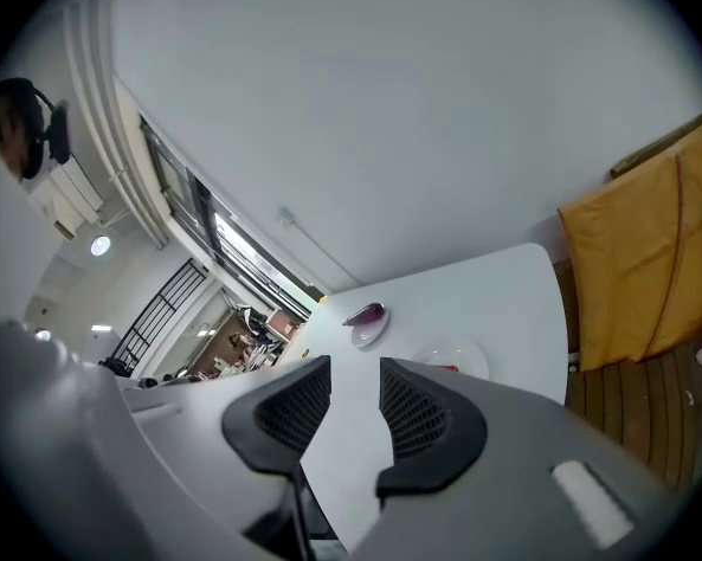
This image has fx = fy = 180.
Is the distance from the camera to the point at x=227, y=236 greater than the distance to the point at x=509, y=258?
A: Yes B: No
A: Yes
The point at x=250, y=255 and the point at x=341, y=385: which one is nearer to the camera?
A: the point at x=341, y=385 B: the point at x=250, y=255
A: the point at x=341, y=385
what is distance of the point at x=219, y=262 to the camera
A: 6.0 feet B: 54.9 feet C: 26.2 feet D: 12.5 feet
D: 12.5 feet
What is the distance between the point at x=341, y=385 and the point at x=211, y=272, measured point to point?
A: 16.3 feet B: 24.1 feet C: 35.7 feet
A: 16.3 feet
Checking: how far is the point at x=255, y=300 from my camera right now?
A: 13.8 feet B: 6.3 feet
A: 13.8 feet
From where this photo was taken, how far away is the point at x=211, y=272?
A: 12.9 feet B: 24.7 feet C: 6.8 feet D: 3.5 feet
A: 12.9 feet
